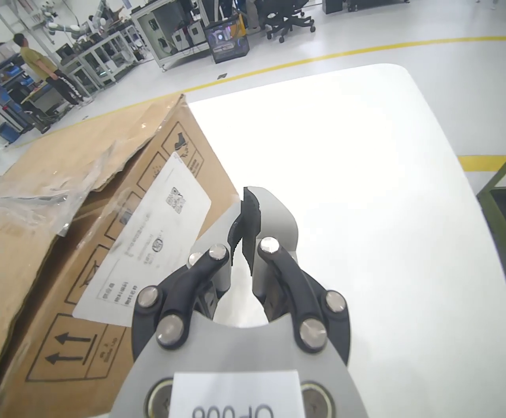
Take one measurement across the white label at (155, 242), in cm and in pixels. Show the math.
Real span ≈ 12.3 cm
Endpoints: (106, 323), (195, 179)
Span in the image = sqrt((195 - 106)^2 + (323 - 179)^2) = 169 px
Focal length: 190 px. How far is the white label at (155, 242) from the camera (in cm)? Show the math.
Distance = focal length * real span / span in the image = 190 * 12.3 / 169 = 13.8 cm
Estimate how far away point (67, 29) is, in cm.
309.3
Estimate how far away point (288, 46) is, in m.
2.12
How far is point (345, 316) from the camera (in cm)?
6.3
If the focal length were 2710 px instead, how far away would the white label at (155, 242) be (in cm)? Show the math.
Distance = focal length * real span / span in the image = 2710 * 12.3 / 169 = 197.2 cm
